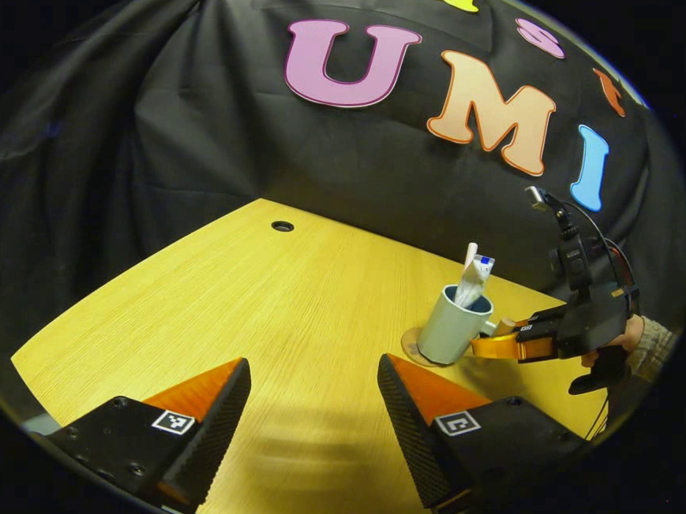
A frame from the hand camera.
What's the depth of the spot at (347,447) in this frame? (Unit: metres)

0.183 metres.

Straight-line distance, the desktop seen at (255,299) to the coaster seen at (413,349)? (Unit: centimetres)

24.6 centimetres.

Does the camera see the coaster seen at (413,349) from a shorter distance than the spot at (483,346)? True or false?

False.

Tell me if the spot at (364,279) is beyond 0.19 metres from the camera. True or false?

True.

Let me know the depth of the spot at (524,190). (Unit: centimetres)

50.1 centimetres.

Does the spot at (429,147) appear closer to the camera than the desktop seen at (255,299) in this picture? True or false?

False.

